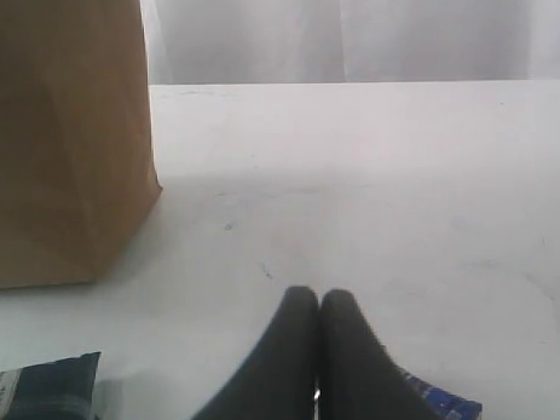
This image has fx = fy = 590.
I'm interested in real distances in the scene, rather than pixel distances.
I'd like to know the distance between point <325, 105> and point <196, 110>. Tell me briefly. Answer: Estimated: 15.2 centimetres.
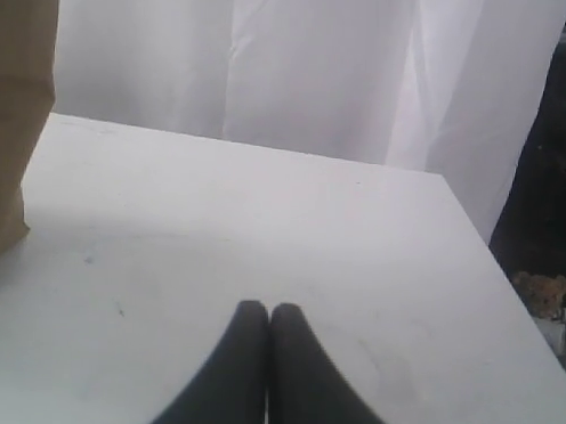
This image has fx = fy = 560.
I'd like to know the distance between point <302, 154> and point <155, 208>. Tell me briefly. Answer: Estimated: 24.9 centimetres.
